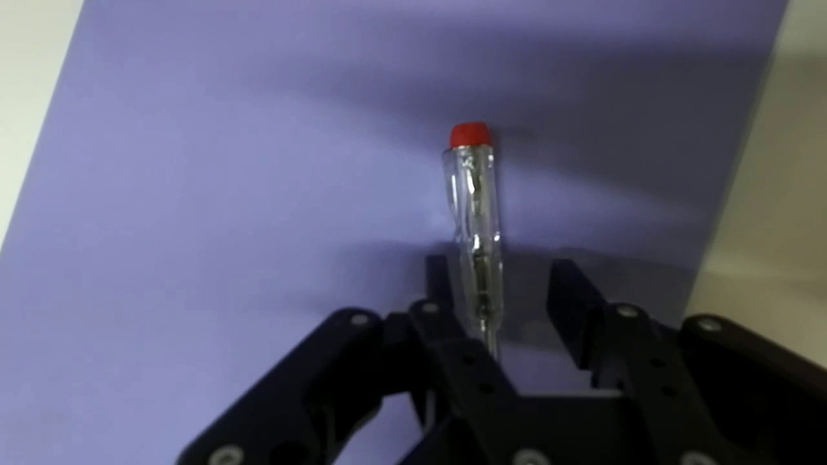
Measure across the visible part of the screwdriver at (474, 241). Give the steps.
True size ≈ 1.7 cm
Edge pixels: (456, 243), (500, 239)
Size in pixels = √((500 - 456)² + (243 - 239)²) = 44 px
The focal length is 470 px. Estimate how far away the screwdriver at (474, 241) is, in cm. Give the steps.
Distance = focal length · true size / size in pixels = 470 · 1.7 / 44 = 18.2 cm
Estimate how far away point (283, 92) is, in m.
0.184
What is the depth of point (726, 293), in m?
0.189
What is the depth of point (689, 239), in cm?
18.9
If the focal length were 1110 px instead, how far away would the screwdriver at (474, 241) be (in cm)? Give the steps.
Distance = focal length · true size / size in pixels = 1110 · 1.7 / 44 = 42.9 cm
